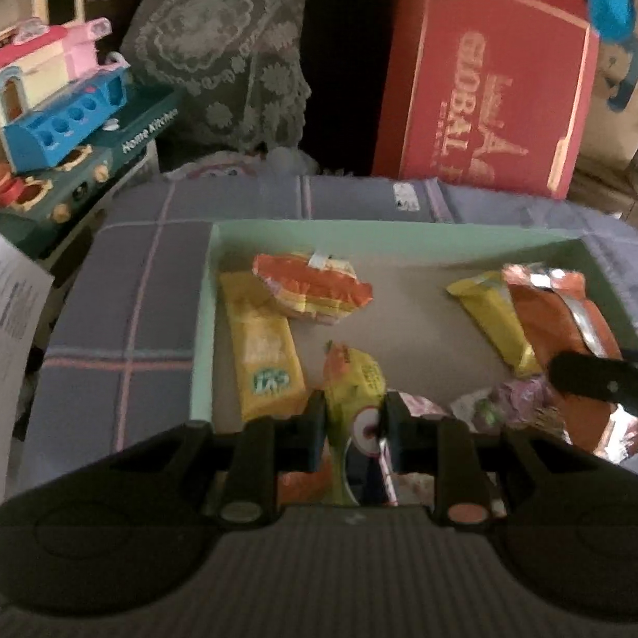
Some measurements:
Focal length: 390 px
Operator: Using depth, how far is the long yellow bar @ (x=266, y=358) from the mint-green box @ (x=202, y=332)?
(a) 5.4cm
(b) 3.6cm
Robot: a
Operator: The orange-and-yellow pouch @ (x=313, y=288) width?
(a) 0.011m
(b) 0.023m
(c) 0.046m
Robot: c
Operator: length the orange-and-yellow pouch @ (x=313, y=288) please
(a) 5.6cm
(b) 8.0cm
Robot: b
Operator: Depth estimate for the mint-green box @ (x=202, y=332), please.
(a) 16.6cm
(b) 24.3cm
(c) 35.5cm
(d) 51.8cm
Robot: b
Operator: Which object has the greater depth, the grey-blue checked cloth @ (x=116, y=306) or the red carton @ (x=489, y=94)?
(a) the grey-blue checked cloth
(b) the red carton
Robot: b
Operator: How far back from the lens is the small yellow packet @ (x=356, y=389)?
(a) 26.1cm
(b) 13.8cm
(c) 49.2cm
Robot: b
